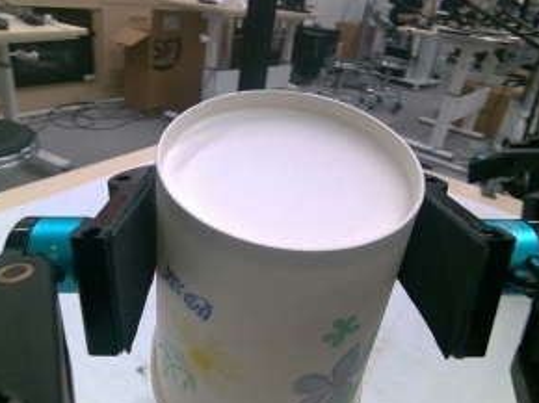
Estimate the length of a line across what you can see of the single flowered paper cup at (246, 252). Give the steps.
True span ≈ 5.2 cm
Opposite edges: (157, 250), (403, 257)
Span in the image = √((403 - 157)² + (257 - 250)²) = 246 px
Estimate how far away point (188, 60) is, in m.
2.76
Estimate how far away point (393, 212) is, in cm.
8.4
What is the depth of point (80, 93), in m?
2.79
